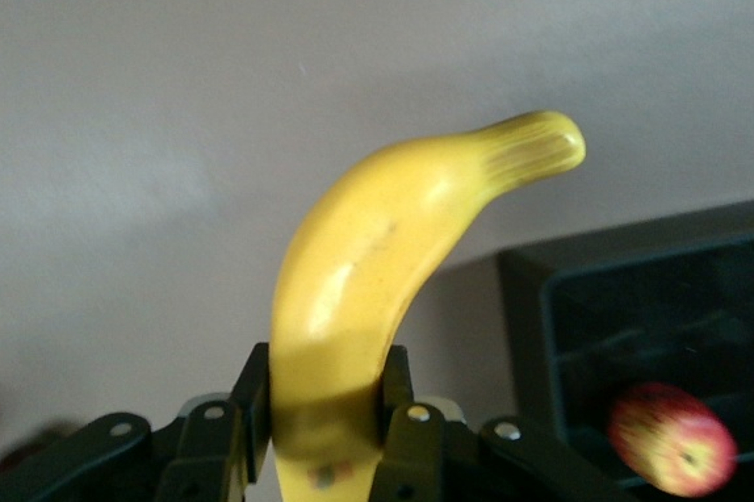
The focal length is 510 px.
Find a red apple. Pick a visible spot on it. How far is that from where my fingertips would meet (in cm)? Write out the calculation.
Where the fingertips would meet: pixel (328, 390), depth ≈ 16.4 cm
Red apple: pixel (669, 438), depth ≈ 35.6 cm
Ahead = object depth - fingertip depth = 35.6 - 16.4 = 19.2 cm
Right of the fingertips ≈ 22.9 cm
Down from the fingertips ≈ 10.8 cm
Distance = √(ahead² + right² + down²) = √(19.2² + 22.9² + 10.8²) = 31.8 cm
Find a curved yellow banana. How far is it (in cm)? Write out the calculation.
Location: (372, 241)
Opposite edges: (276, 455), (481, 129)
Size in pixels = √((481 - 276)² + (455 - 129)²) = 385 px
Real size ≈ 10.5 cm
Depth = focal length · real size / size in pixels = 510 · 10.5 / 385 = 13.9 cm
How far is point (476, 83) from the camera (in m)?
0.378
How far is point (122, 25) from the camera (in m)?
0.354
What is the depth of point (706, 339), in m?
0.418
